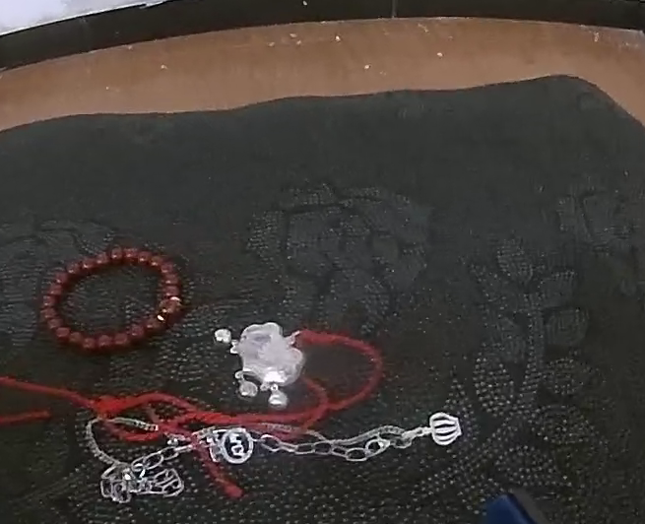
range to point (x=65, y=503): 20.1 cm
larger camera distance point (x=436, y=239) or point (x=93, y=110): Point (x=93, y=110)
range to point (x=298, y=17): 147.0 cm
